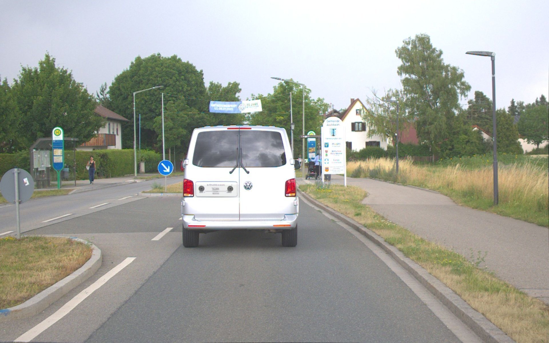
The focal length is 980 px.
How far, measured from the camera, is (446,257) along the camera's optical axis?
42.8 feet

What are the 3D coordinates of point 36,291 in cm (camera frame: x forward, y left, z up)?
(1026, 248, -129)

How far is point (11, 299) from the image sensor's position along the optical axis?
973cm

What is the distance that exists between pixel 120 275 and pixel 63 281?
1.31 m

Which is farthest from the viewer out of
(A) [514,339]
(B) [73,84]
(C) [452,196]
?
(B) [73,84]

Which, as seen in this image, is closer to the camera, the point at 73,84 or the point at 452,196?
the point at 452,196

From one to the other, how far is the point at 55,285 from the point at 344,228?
9.95 metres

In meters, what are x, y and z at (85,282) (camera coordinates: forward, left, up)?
(11.28, 2.15, -1.31)

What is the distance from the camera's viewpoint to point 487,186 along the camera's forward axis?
1169 inches

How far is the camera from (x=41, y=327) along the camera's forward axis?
28.4 ft

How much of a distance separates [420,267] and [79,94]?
45474mm

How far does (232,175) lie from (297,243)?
1.53 m

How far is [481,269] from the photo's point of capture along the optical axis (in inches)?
455

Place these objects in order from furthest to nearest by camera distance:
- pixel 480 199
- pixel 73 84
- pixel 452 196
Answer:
pixel 73 84 → pixel 452 196 → pixel 480 199

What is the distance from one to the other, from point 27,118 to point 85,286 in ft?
114

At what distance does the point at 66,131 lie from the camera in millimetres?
46421

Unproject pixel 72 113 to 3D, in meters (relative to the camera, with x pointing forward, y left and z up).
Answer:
(52.97, 10.81, 2.95)

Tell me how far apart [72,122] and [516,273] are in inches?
1707

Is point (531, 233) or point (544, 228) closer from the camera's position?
point (531, 233)

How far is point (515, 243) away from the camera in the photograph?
1637 cm

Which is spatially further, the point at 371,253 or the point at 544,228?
the point at 544,228

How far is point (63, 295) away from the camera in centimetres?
1017

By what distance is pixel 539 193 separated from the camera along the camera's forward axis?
24.7m
